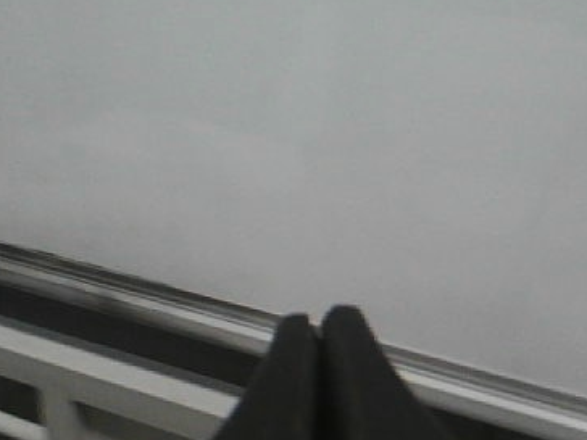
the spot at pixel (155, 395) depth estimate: 14 inches
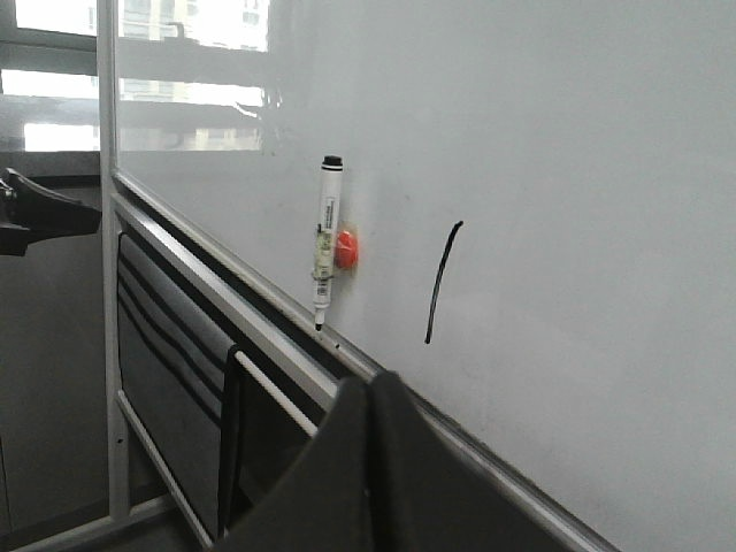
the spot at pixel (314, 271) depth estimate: 17 inches
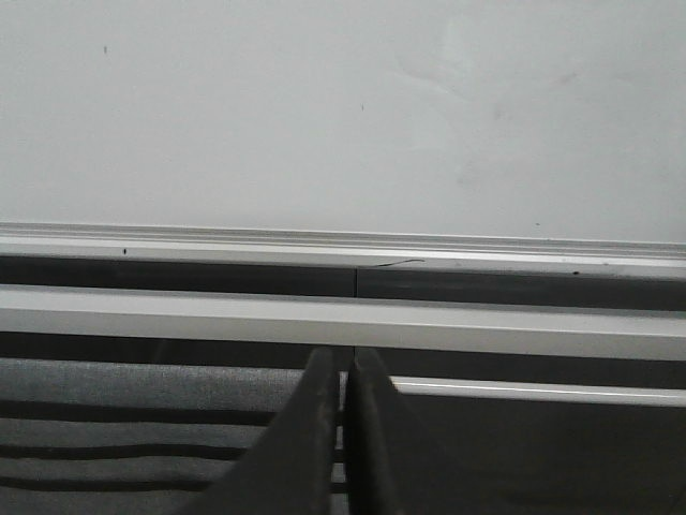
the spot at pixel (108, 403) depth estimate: 13 inches
